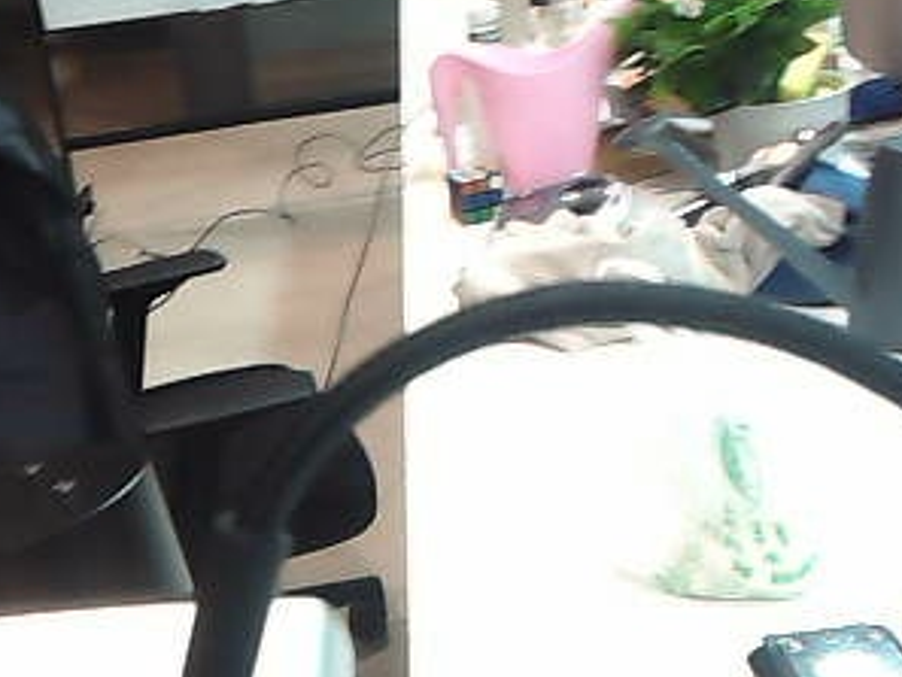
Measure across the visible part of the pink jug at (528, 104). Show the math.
Actual size ~ 16.4 cm
Edges: (519, 47), (542, 185)
Size in pixels = sqrt((542 - 519)**2 + (185 - 47)**2) = 140 px
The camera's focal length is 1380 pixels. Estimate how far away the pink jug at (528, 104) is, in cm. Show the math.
Distance from the camera = focal length * actual size / size in pixels = 1380 * 16.4 / 140 = 161.7 cm
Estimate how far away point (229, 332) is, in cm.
338.5
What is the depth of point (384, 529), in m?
2.430
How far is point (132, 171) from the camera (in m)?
4.991
